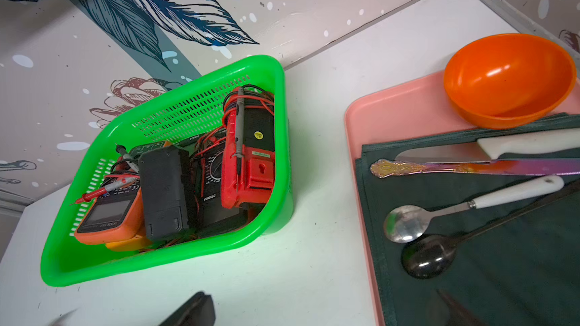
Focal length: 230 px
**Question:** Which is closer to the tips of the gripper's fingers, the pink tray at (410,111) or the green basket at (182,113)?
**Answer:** The pink tray

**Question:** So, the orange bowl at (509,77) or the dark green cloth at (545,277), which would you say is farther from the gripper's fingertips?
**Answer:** The orange bowl

